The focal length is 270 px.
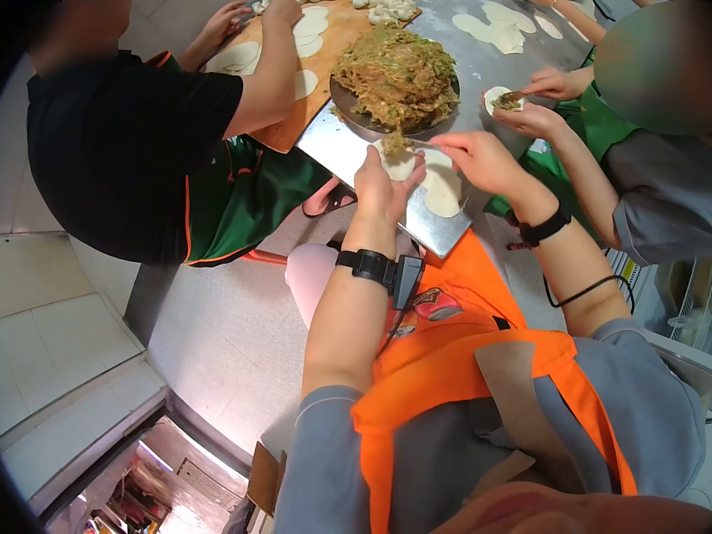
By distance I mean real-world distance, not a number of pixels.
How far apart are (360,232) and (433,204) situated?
0.17 meters

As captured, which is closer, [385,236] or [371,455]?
[371,455]

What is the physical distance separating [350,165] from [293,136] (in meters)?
0.12

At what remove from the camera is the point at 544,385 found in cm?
18.9

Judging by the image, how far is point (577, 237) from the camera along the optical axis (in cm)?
24.6

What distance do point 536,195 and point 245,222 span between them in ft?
1.58

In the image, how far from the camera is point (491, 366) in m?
0.21

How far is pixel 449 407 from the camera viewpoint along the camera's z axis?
20.5cm

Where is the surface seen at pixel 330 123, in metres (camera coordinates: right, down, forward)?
(-0.049, -0.261, 0.448)

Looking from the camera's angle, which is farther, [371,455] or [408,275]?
[408,275]

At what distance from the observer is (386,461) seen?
0.583 ft

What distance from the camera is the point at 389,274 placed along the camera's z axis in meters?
0.35

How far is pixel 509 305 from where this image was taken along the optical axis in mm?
483

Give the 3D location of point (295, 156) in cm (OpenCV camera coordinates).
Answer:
(-12.2, -21.9, 50.7)

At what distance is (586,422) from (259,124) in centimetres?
51.0

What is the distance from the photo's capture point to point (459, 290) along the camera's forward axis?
512 mm

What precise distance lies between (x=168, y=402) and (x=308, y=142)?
158.7 cm

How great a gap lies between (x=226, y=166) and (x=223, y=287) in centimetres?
81.5

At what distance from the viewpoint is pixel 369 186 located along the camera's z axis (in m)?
0.35

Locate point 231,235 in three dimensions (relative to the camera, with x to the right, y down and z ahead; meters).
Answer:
(-0.240, -0.062, 0.486)
